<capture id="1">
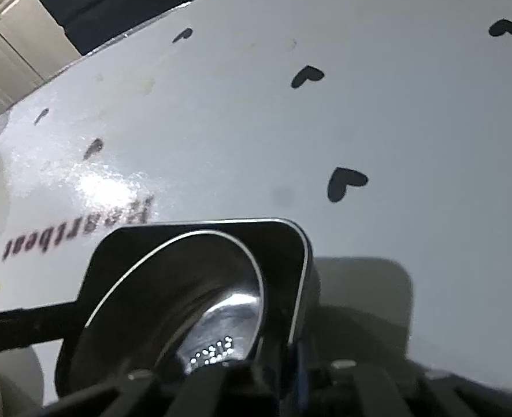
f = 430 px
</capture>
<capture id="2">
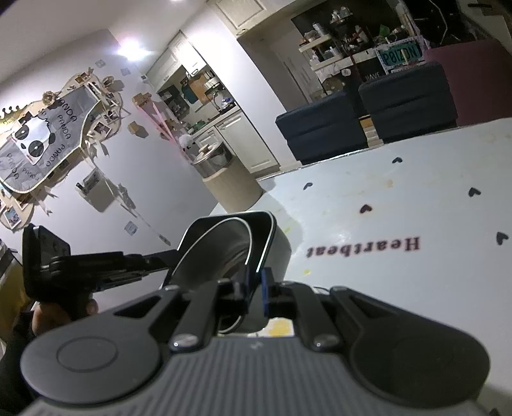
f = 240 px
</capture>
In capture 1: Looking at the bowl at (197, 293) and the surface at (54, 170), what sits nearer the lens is the bowl at (197, 293).
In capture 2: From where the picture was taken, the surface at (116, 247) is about 1.07 m away.
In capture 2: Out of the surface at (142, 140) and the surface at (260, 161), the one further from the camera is the surface at (260, 161).
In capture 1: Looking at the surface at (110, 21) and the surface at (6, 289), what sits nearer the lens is the surface at (6, 289).
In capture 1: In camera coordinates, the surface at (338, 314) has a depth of 0.21 m.
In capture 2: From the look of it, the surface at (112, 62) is 1.07 m from the camera.
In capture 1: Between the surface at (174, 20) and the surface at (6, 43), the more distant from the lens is the surface at (6, 43).
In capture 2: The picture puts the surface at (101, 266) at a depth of 0.26 m.
